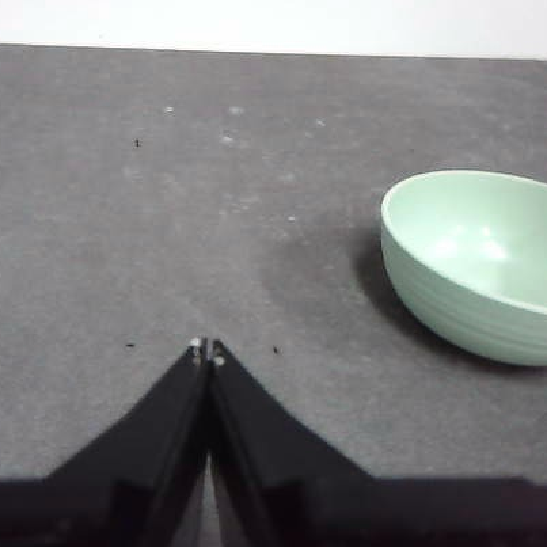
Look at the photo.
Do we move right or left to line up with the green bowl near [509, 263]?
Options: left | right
right
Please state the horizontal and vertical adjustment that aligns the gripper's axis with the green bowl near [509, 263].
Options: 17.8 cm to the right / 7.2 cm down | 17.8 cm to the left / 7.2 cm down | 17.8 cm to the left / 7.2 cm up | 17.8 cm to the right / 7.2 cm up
17.8 cm to the right / 7.2 cm down
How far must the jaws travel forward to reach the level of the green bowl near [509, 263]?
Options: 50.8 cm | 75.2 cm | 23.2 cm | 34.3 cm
23.2 cm
